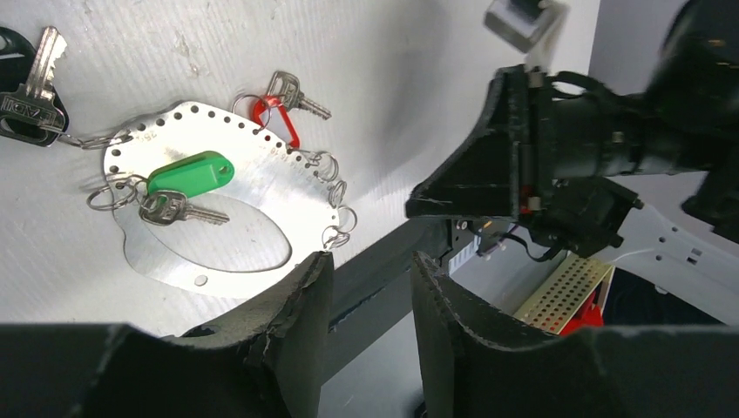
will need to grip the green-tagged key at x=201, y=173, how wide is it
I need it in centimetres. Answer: Somewhere near 2.3 centimetres.
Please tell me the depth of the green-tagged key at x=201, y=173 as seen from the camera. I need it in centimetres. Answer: The depth is 23.0 centimetres.
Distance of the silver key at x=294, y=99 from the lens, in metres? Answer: Close to 0.261 metres.
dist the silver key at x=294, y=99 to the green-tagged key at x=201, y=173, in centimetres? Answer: Looks like 8.0 centimetres.
